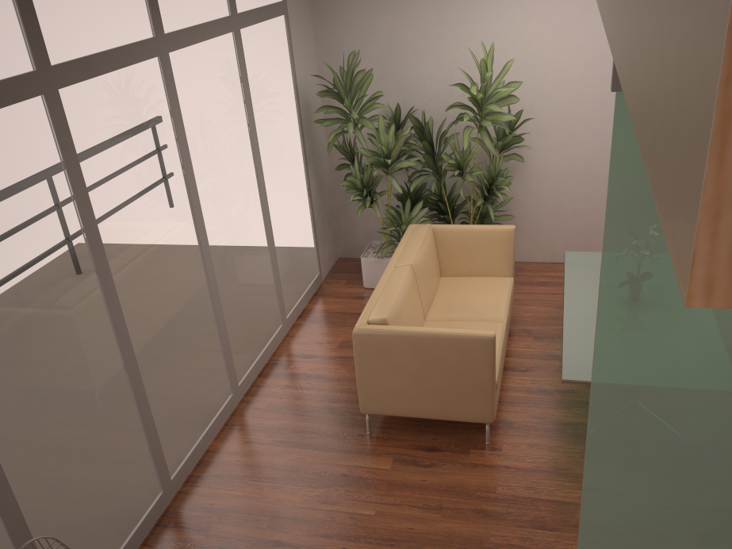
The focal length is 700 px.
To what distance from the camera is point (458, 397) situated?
14.0 feet

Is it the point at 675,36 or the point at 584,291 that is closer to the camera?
the point at 675,36

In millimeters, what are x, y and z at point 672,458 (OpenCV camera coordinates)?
(764, 460, 1716)

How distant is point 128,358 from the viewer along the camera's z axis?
3696 millimetres

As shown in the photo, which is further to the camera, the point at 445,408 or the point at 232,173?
the point at 232,173

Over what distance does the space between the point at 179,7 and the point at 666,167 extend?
4.11 metres

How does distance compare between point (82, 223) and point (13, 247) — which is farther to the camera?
point (82, 223)

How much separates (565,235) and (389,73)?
2.19 meters

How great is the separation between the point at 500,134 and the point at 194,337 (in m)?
3.14

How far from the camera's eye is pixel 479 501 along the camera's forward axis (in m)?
3.92

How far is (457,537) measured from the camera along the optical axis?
3684 millimetres

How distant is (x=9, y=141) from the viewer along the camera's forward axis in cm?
291

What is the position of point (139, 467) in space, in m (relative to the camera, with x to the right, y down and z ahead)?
(-1.26, 1.07, 3.81)

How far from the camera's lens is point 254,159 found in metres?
5.24

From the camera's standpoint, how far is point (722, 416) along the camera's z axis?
64.3 inches

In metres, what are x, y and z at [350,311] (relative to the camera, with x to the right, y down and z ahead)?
(-0.13, 0.33, 6.20)

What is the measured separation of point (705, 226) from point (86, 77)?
3422 mm

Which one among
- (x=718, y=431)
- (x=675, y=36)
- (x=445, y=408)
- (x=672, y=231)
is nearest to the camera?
(x=672, y=231)

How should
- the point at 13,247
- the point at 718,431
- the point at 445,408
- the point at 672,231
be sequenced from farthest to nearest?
the point at 445,408, the point at 13,247, the point at 718,431, the point at 672,231

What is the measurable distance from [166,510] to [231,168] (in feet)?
7.51

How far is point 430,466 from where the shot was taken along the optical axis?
4226 mm

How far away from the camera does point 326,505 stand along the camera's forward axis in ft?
13.1

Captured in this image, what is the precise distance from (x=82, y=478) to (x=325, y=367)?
2317 millimetres
